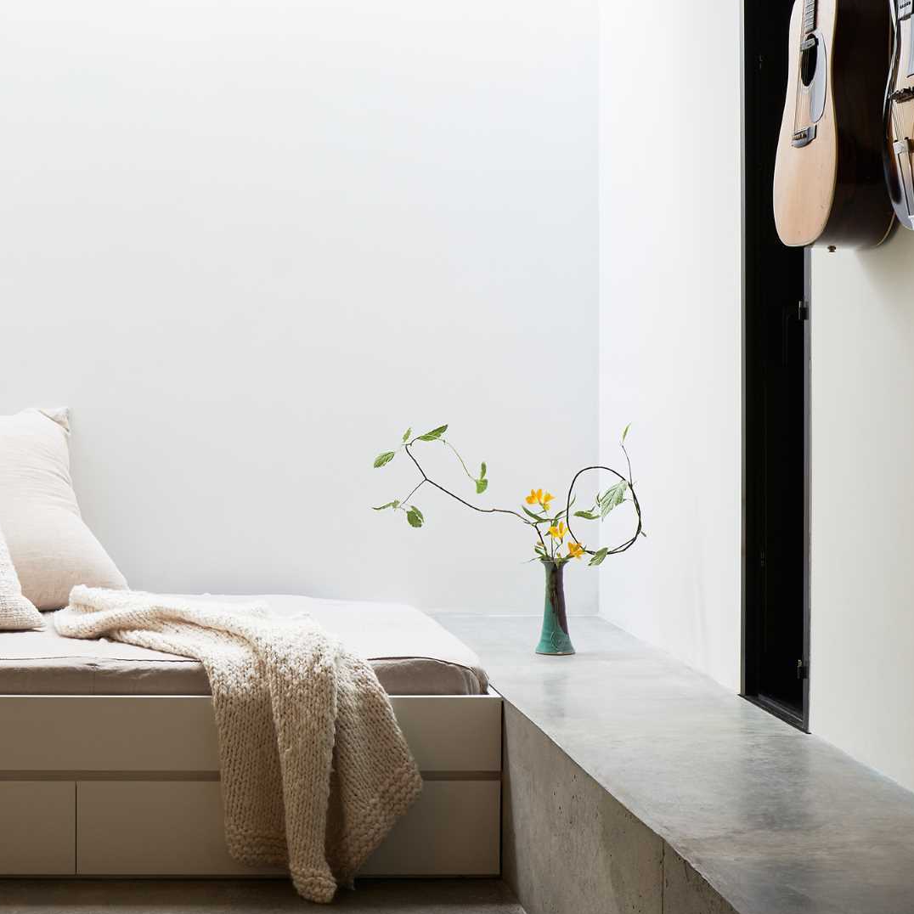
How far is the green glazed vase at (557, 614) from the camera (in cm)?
440.2
